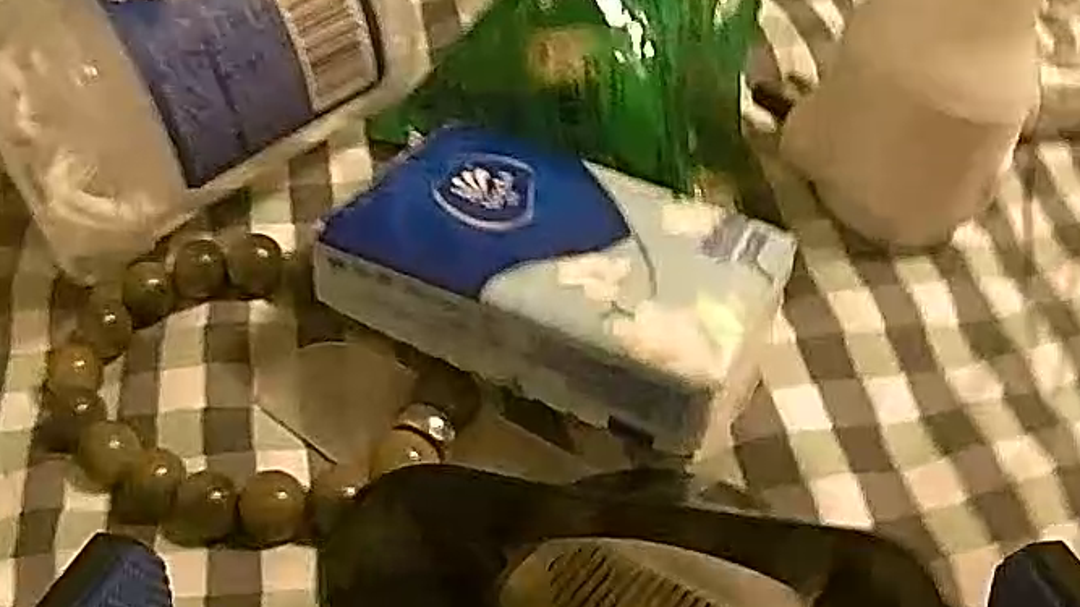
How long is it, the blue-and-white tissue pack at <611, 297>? 75 mm
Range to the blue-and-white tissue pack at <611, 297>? 162 mm
